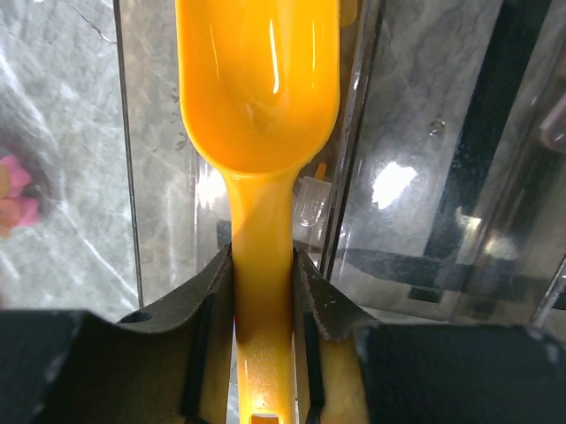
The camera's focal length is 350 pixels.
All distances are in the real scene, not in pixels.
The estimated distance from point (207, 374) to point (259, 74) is 0.102 metres.
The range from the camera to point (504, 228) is 0.175 metres.
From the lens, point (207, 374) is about 0.077 metres away.
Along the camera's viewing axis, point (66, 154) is 0.203 metres out.
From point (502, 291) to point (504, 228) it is 0.040 metres.
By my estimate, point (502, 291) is 0.190 metres from the camera.
